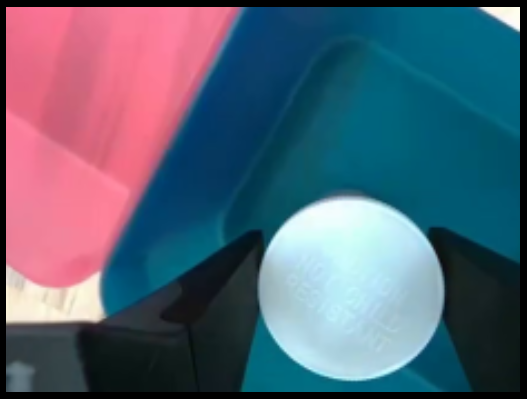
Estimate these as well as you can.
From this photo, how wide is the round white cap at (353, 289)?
0.04 meters

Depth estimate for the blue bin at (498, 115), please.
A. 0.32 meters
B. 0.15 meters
B. 0.15 meters

